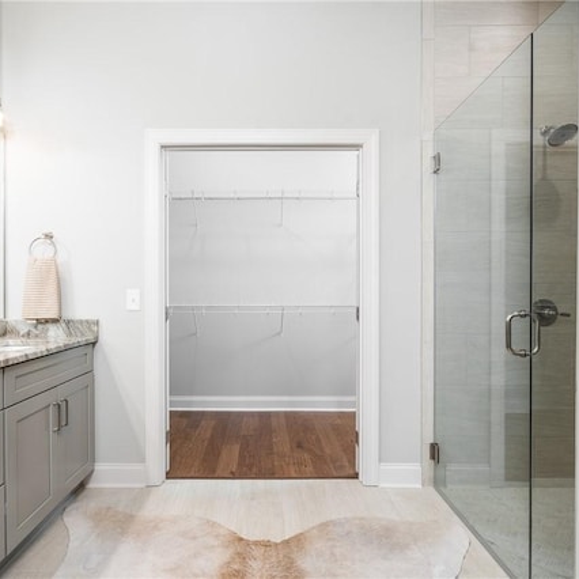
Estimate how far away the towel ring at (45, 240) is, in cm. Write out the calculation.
Edges: (28, 246), (56, 246)
True size ≈ 16.5 cm
Size in pixels = 56 − 28 = 28 px
Focal length ≈ 450 px
Depth = focal length × true size / size in pixels = 450 × 16.5 / 28 = 265.2 cm
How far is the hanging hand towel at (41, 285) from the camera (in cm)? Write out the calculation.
Edges: (40, 257), (40, 320)
True size ≈ 35.0 cm
Size in pixels = 320 − 257 = 63 px
Depth = focal length × true size / size in pixels = 450 × 35.0 / 63 = 250.0 cm
